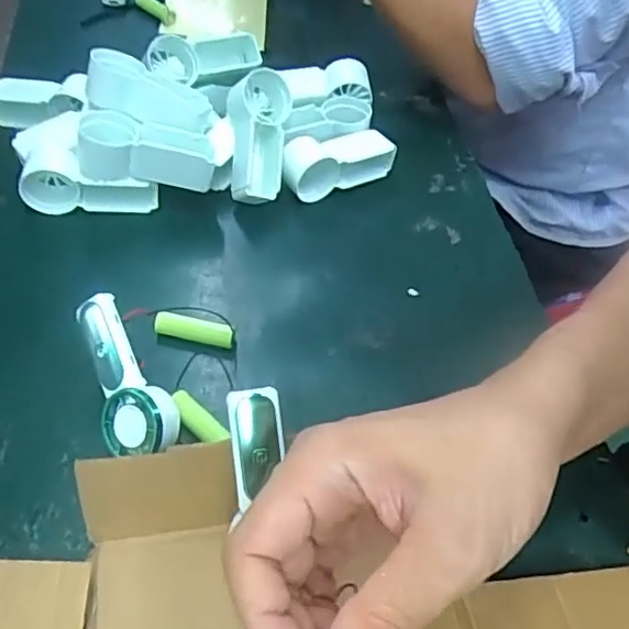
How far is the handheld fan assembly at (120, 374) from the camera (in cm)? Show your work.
Edges: (110, 293), (148, 454)
True span ≈ 8.9 cm
Apparent span = sqrt((148 - 110)^2 + (454 - 293)^2) = 165 px
Focal length ≈ 640 px
Distance from the camera = focal length * true span / apparent span = 640 * 8.9 / 165 = 34.5 cm
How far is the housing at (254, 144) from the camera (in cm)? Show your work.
Edges: (258, 68), (258, 204)
True span ≈ 10.0 cm
Apparent span = 204 - 68 = 136 px
Distance from the camera = focal length * true span / apparent span = 640 * 10.0 / 136 = 47.1 cm
